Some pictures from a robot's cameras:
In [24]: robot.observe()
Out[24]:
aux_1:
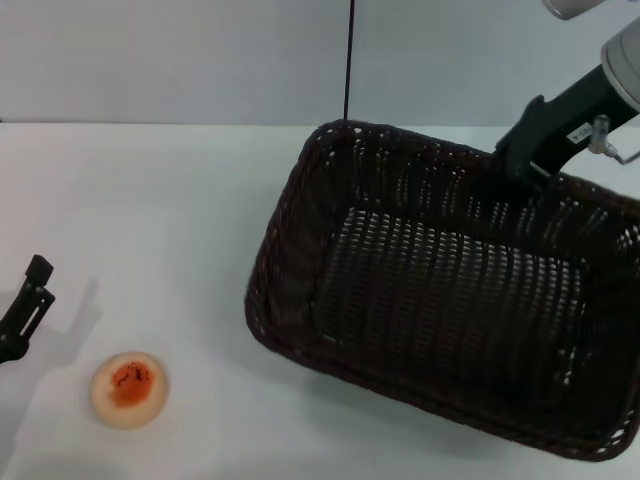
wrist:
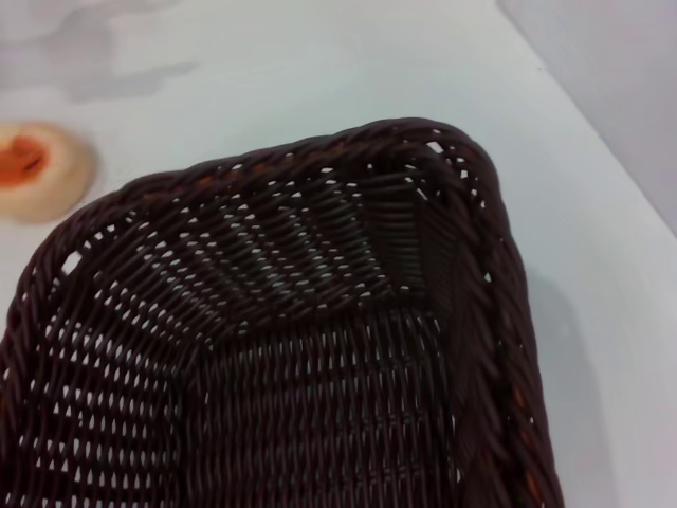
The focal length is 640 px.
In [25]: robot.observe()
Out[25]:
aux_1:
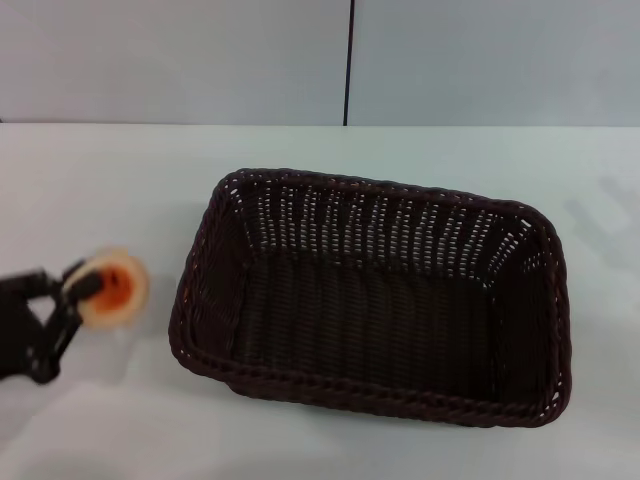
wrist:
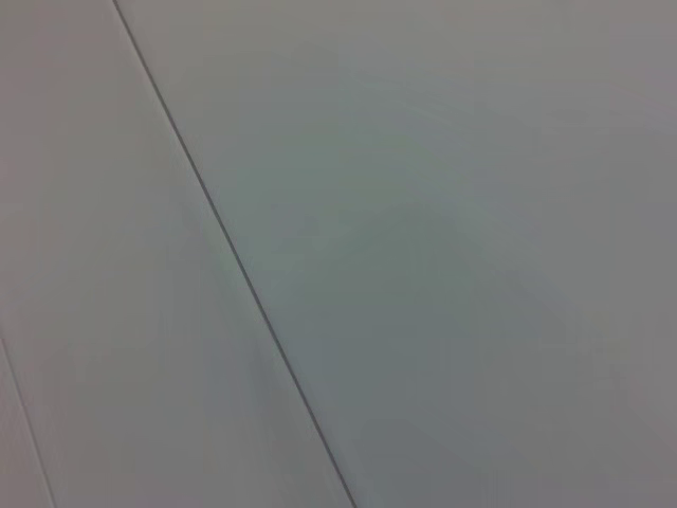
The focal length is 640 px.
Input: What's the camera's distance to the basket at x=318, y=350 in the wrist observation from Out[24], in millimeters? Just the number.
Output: 372
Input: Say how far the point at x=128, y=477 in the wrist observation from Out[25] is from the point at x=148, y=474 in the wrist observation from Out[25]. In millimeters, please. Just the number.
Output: 16
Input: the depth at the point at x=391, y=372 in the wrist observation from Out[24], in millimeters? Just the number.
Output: 361
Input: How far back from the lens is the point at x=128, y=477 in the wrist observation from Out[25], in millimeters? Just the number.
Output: 398
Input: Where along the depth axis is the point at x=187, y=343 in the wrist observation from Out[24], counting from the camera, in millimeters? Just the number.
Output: 379
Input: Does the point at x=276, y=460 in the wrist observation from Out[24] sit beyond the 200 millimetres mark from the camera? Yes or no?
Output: Yes
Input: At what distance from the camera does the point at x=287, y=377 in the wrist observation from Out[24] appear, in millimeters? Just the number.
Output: 367
